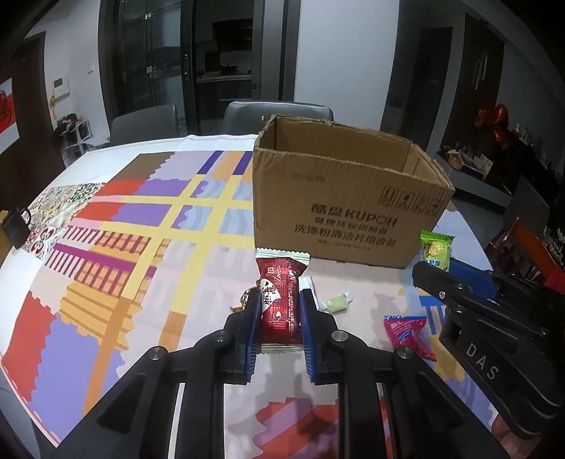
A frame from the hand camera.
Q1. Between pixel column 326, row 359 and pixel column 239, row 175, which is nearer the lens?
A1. Pixel column 326, row 359, it seems.

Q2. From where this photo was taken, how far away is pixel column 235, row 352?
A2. Close to 2.8 in.

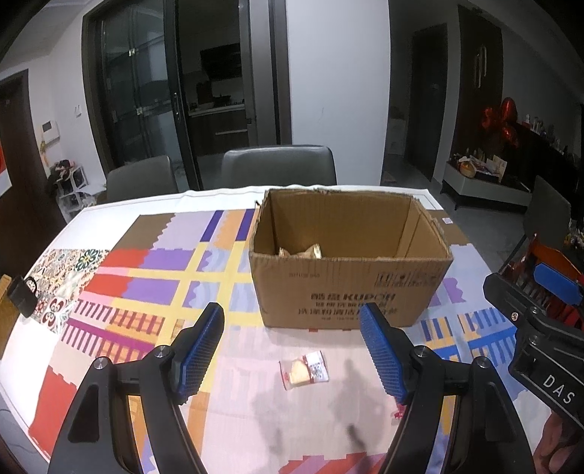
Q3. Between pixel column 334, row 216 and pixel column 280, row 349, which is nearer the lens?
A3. Pixel column 280, row 349, it seems.

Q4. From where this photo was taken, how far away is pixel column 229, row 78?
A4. Close to 111.5 in.

